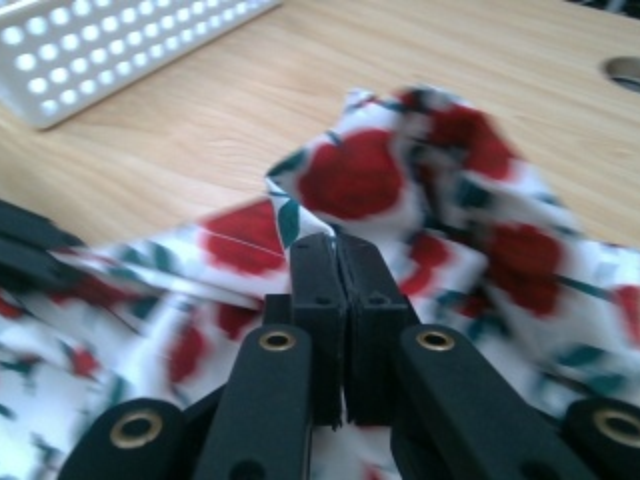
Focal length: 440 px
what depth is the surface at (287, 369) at Approximately 0.064 m.
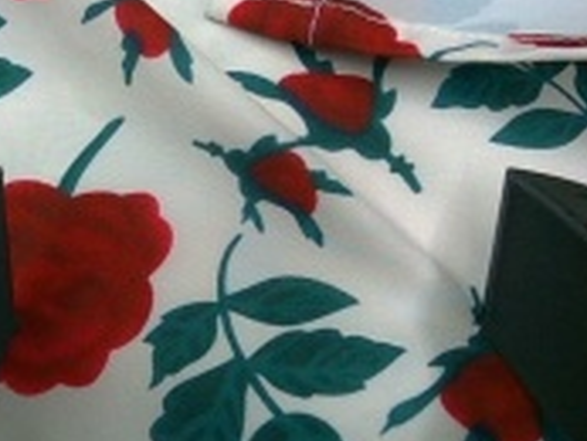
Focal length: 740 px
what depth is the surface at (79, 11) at Approximately 0.149 m.
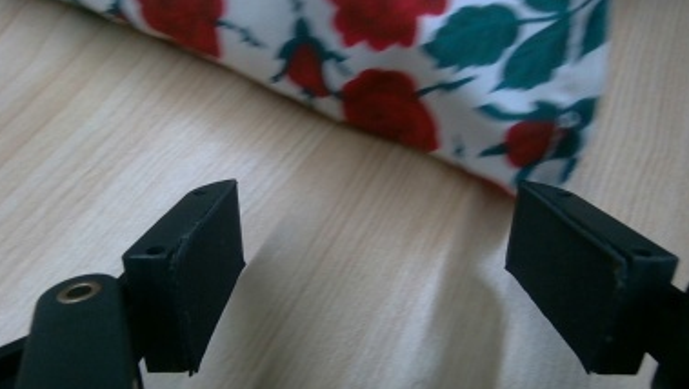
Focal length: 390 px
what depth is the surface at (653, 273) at Approximately 0.063 m.
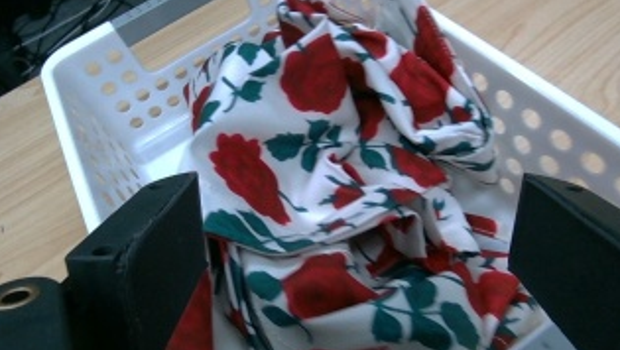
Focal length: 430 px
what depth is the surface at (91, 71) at Approximately 0.252 m.
